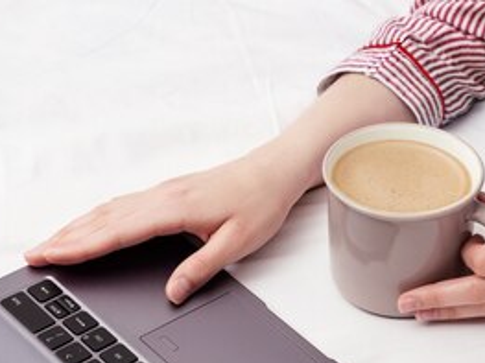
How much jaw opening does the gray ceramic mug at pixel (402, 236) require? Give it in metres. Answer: 0.10
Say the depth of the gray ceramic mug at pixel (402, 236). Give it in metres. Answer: 1.13
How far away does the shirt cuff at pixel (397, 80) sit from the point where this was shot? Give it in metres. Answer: 1.31
